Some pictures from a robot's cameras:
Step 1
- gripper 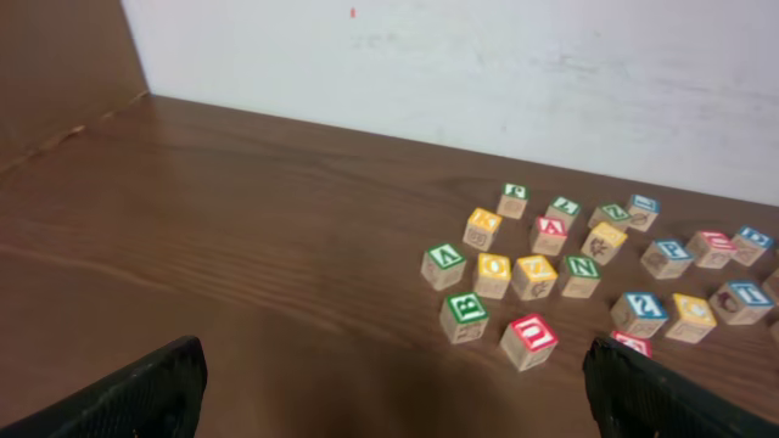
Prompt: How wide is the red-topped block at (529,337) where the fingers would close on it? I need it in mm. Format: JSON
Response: {"result_mm": 43}

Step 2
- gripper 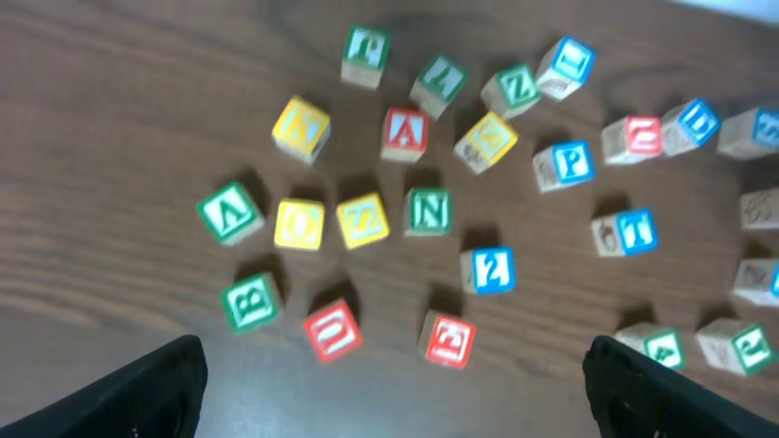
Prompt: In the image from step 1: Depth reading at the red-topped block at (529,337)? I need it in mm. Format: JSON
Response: {"result_mm": 320}

